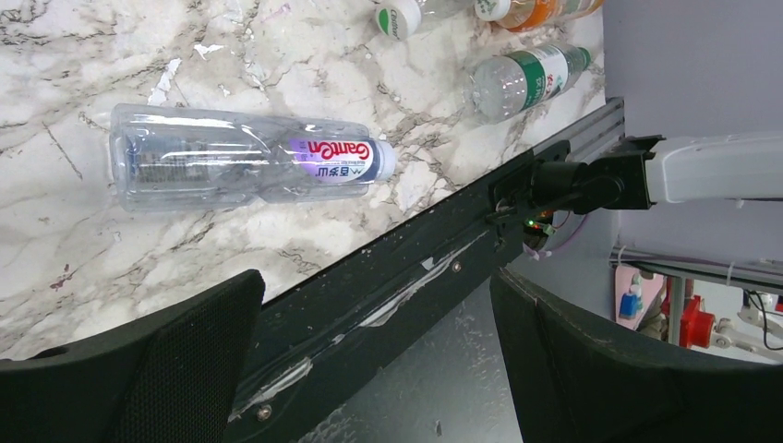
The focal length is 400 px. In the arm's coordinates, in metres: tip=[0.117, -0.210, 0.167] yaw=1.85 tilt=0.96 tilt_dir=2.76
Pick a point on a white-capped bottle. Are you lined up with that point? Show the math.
White-capped bottle: at (199, 159)
Where the gripper would land, going straight down: (221, 223)
Offset right in the image: about -0.025 m
Offset up in the image: about 0.043 m
Image right, in the arm's axes = (cos(yaw), sin(yaw)) = (cos(1.85), sin(1.85)) = (-0.276, 0.961)
Image up, in the arm's axes = (-sin(yaw), cos(yaw)) = (-0.961, -0.276)
Move = offset right * image right + offset up * image up = -0.025 * (-0.276, 0.961) + 0.043 * (-0.961, -0.276) = (-0.034, -0.036) m
Target = tip + move = (0.117, -0.210) + (-0.034, -0.036) = (0.083, -0.246) m
Distance to move = sqrt((-0.034)^2 + (-0.036)^2) = 0.050 m
Lined up (within 0.02 m)? 0.050 >= 0.02, so no
